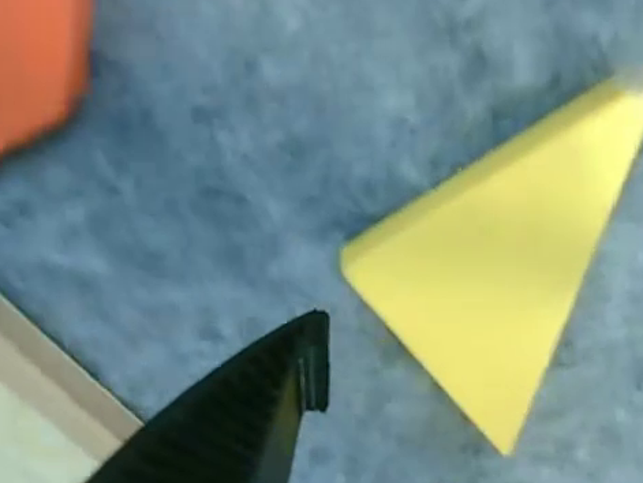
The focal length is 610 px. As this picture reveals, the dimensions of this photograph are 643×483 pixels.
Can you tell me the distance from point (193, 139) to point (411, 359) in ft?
0.23

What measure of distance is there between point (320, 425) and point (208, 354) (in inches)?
1.40

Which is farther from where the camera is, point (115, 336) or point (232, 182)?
point (115, 336)

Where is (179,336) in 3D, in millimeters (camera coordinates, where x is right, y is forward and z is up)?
(-32, 142, -21)

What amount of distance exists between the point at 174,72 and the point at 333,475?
115 mm

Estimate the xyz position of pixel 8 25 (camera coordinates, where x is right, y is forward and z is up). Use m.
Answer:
(-0.047, 0.096, 0.033)

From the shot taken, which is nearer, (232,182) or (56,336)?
(232,182)

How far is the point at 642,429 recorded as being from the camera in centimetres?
16.0

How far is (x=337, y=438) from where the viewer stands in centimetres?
16.1

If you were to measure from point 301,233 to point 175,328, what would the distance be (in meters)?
0.04

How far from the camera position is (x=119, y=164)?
0.12 meters

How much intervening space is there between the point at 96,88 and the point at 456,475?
0.13 m

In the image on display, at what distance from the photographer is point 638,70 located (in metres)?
0.11

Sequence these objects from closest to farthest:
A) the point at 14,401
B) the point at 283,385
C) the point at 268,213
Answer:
the point at 283,385
the point at 268,213
the point at 14,401

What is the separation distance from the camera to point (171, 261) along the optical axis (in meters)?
0.13

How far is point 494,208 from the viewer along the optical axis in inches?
4.52

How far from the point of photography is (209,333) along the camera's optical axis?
14.1cm

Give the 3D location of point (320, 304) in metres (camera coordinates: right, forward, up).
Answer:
(0.000, 0.136, -0.014)

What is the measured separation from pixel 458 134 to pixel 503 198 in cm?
1.5

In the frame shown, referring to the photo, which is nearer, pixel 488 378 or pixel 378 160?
pixel 378 160

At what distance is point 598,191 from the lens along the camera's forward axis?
0.11 m

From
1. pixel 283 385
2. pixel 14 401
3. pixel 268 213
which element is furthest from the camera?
pixel 14 401

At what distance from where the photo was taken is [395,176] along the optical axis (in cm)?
11.8
